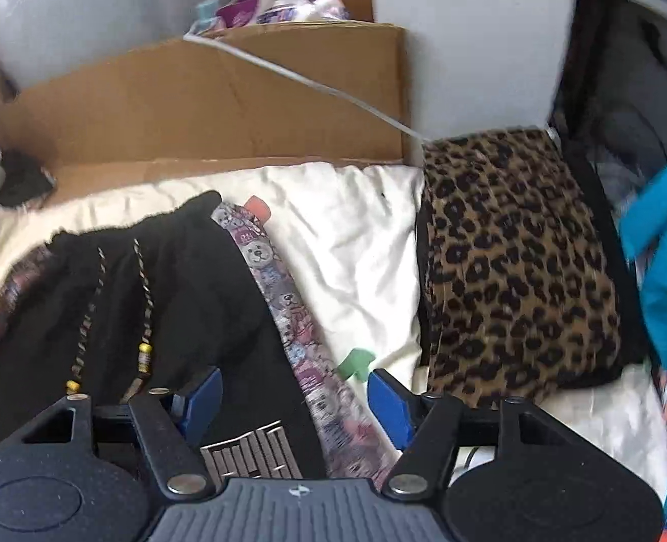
what depth is the cream bed cover @ 345,256 at
Report lengths in m.
It's about 0.428 m away.
what depth is the black shorts @ 173,297 at
Report lengths in m.
It's about 0.409 m away.
what depth is the leopard-print fabric @ 518,267 at
Report lengths in m.
It's about 0.313 m away.
what depth is the spot at pixel 362,27 at
Report lengths in m.
It's about 0.355 m away.
what depth is the spot at pixel 7,427 at
Report lengths in m.
It's about 0.320 m away.
what depth is the spot at pixel 280,288 at
Report lengths in m.
It's about 0.386 m away.
which of the spot at pixel 273,239 and the spot at pixel 543,308 does the camera see from farther away
The spot at pixel 273,239, by depth.
I'd like the distance from the camera to the spot at pixel 436,73. Report lengths in m.
It's roughly 0.402 m from the lens.
